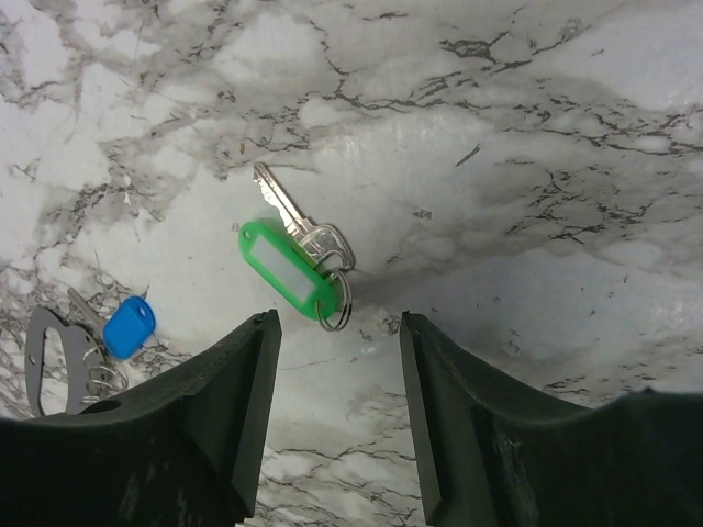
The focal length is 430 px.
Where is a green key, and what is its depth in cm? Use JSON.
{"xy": [269, 249], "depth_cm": 16.5}
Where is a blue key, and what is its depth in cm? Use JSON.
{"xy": [130, 324], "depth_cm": 22.7}
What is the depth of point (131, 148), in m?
0.19
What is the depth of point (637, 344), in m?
0.12
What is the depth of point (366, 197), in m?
0.15
